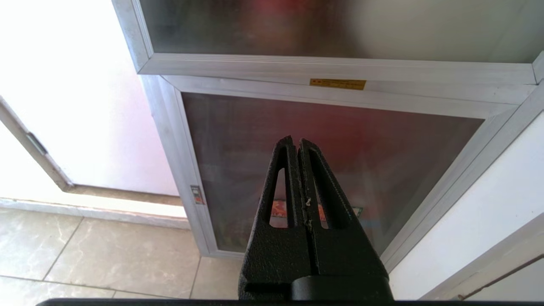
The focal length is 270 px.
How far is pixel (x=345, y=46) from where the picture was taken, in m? roughly 0.403 m
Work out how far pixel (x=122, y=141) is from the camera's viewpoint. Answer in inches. roughly 36.9 in
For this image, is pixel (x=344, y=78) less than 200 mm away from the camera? no
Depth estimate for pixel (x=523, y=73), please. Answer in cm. roughly 40.3 cm
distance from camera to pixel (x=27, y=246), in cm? roughly 117.6 cm
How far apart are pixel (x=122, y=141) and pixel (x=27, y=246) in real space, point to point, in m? roughly 0.743 m
